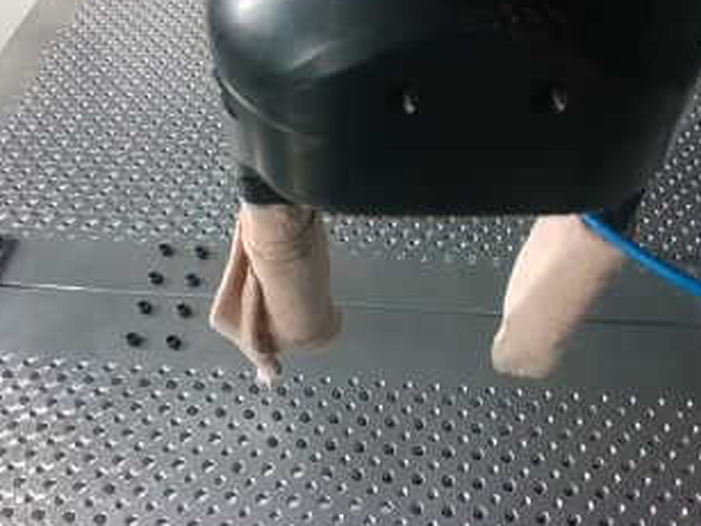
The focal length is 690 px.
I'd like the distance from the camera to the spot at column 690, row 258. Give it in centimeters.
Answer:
56.7 centimeters
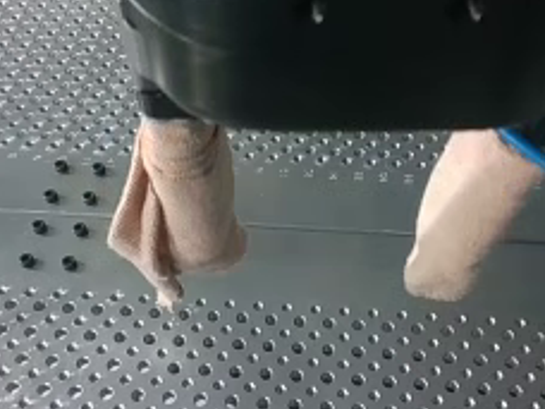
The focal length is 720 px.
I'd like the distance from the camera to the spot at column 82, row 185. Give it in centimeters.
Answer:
57.3 centimeters
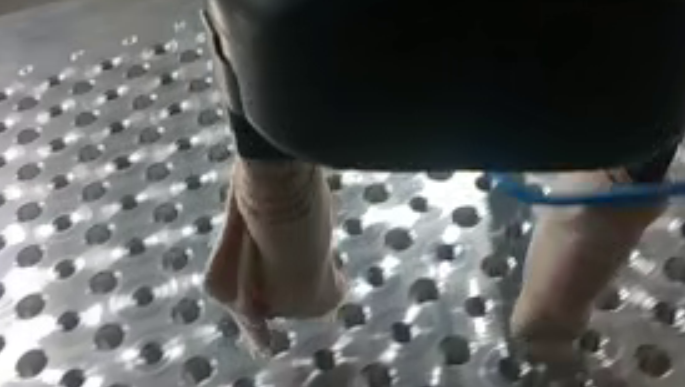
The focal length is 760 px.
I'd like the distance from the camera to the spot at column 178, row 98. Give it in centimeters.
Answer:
27.2 centimeters
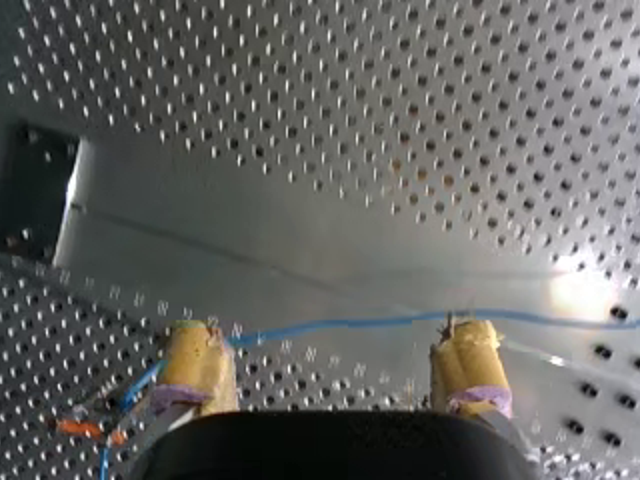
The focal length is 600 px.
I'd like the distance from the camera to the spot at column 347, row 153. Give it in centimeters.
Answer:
44.4 centimeters
